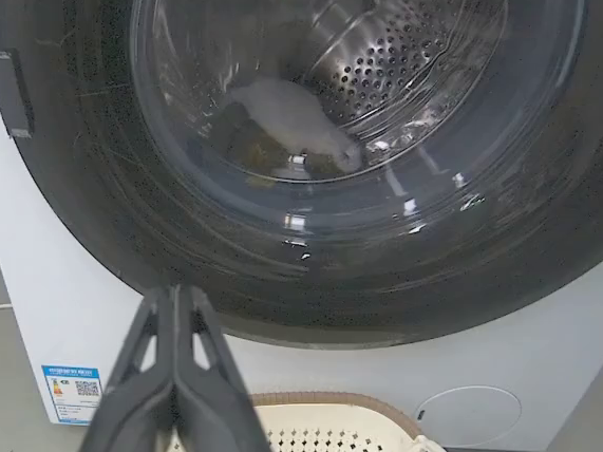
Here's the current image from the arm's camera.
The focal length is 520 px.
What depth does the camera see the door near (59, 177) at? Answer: Its depth is about 382 mm.
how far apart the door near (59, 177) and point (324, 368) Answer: About 335 mm.
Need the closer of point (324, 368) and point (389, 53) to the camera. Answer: Closer: point (389, 53)
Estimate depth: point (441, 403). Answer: About 600 mm from the camera.
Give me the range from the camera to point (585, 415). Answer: About 752 mm from the camera.
